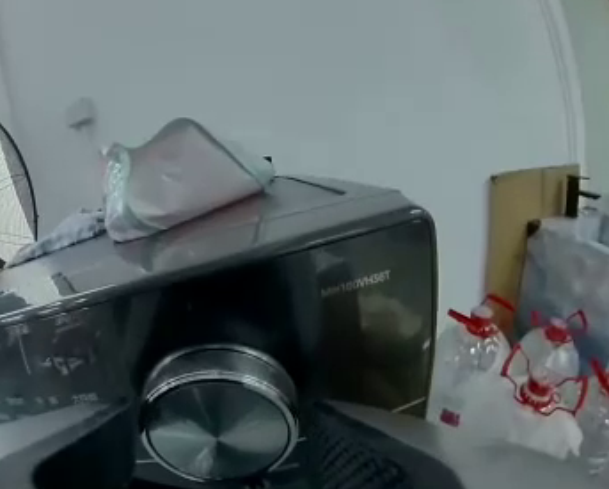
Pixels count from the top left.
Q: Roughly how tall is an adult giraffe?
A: An adult giraffe is usually about 4.3 to 5.7 metres tall.
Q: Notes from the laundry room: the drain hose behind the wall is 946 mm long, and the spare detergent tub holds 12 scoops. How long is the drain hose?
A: 946 mm
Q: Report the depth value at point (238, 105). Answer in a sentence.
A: The estimated depth of point (238, 105) from the camera is 904mm.
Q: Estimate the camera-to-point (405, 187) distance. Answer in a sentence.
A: The camera is separated from point (405, 187) by 1127mm.
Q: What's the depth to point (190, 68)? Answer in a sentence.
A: In this image, the depth of point (190, 68) is roughly 825mm.
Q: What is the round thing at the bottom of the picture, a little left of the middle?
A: A control dial
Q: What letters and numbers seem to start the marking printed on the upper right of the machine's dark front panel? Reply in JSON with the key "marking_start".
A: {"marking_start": "MH100VH"}
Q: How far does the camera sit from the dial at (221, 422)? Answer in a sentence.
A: Measured from the camera, the dial at (221, 422) is 76mm away.
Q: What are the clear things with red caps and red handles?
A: Large plastic bottles
